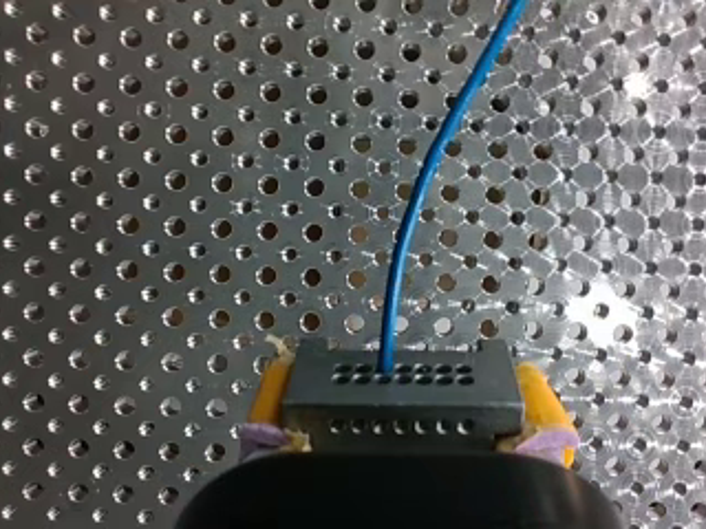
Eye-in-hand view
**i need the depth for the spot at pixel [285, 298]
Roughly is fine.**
30 centimetres

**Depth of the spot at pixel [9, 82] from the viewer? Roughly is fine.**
30 centimetres

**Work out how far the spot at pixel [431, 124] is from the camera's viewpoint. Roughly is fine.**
30 centimetres

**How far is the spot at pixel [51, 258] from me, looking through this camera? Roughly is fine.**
30 centimetres

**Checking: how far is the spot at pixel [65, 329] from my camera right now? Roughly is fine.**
30 centimetres

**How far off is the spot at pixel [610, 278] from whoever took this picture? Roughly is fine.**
29 centimetres

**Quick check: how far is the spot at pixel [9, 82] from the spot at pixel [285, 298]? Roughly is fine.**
15 centimetres

